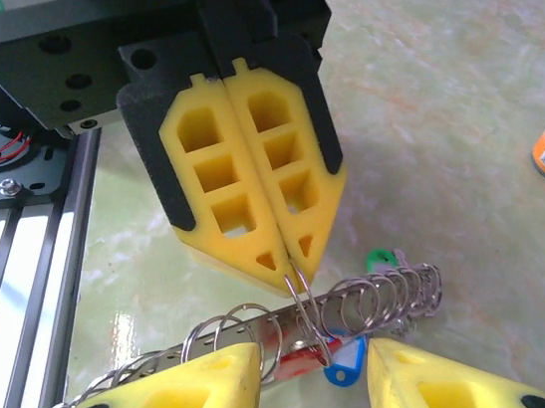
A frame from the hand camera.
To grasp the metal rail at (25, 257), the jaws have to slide left.
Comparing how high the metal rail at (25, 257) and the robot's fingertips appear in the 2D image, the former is higher.
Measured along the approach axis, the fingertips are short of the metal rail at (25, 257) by 6.3 in.
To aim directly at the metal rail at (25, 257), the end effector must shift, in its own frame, down.
